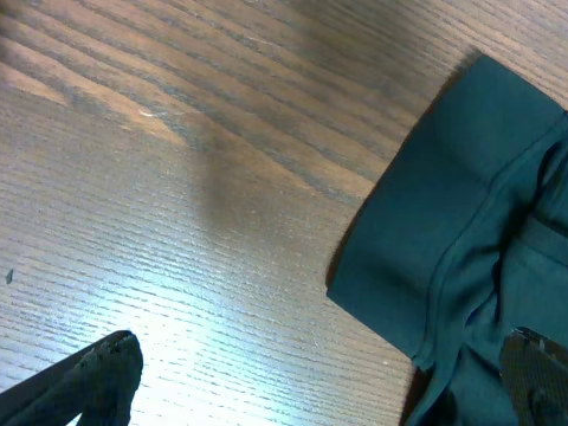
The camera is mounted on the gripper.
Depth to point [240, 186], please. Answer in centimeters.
Approximately 21.4 centimeters.

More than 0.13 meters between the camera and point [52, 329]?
yes

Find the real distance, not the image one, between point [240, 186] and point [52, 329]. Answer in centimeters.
approx 11.9 centimeters

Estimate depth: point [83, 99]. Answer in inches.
It's roughly 8.0 inches from the lens.

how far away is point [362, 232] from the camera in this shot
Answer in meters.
Depth: 0.222 meters.

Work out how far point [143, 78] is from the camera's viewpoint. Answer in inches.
It's roughly 8.1 inches from the lens.

